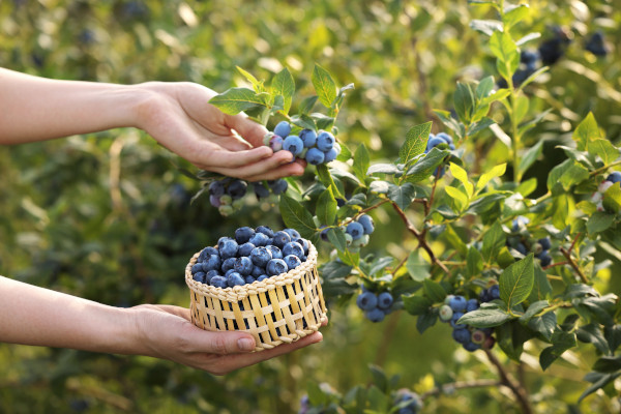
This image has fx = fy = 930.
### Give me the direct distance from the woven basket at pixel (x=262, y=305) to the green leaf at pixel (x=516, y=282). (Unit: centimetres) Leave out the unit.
22.8

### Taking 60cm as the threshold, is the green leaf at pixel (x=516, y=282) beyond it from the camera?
yes

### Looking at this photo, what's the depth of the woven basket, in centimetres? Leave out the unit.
81.4

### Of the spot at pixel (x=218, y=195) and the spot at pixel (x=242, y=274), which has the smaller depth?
spot at pixel (x=242, y=274)

